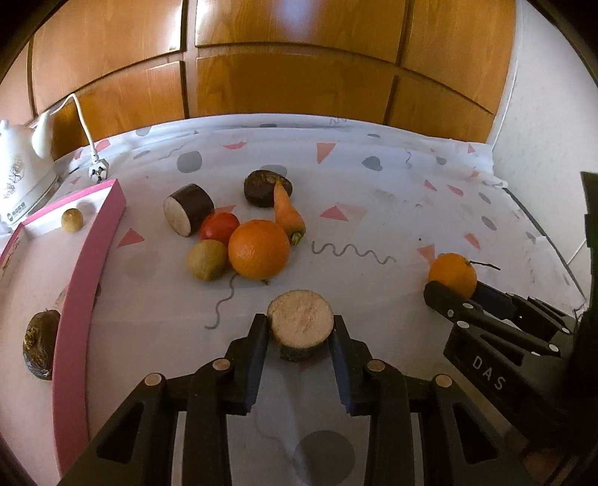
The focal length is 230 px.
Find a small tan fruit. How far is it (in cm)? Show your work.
Pixel: (208, 257)
Edges: (207, 239), (207, 280)
Span in pixels = 280 − 239 = 41 px
Actual span ≈ 2.6 cm
Depth = focal length × actual span / span in pixels = 230 × 2.6 / 41 = 14.6 cm
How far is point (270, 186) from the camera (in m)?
0.194
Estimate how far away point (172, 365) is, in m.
0.101
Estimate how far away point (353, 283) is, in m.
0.156
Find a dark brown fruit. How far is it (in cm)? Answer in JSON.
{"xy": [258, 186], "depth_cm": 19.4}
